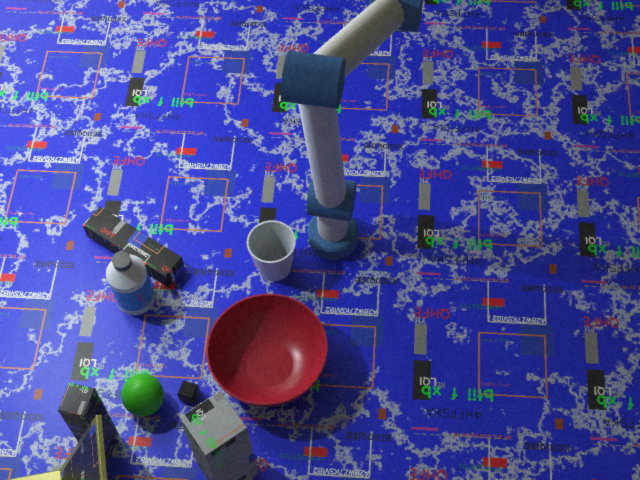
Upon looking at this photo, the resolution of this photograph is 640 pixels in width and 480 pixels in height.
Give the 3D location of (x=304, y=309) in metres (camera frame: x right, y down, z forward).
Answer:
(-0.025, 0.111, 1.761)

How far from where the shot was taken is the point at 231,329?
177.9 cm

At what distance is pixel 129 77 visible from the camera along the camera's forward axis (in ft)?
6.84

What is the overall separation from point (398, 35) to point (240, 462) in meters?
0.92

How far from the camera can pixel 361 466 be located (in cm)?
169.1

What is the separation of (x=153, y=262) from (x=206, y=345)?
19.6 centimetres

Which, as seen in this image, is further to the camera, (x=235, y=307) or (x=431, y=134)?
(x=431, y=134)

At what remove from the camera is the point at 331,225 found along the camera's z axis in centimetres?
180.7

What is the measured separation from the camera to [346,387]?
5.764 ft

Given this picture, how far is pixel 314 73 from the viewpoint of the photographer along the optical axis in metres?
1.35

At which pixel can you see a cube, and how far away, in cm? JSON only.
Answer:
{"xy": [188, 392], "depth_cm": 173.2}

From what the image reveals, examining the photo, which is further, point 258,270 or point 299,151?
point 299,151

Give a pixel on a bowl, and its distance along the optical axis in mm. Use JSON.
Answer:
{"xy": [266, 350], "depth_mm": 1789}

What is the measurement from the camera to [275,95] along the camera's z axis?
2.06 meters

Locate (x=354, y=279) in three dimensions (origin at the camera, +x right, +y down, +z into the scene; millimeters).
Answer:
(58, 67, 1855)

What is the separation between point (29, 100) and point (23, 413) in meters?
0.63

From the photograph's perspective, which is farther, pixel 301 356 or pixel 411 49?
pixel 411 49

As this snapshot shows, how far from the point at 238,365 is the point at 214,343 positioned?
58mm

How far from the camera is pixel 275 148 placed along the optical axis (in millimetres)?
1994
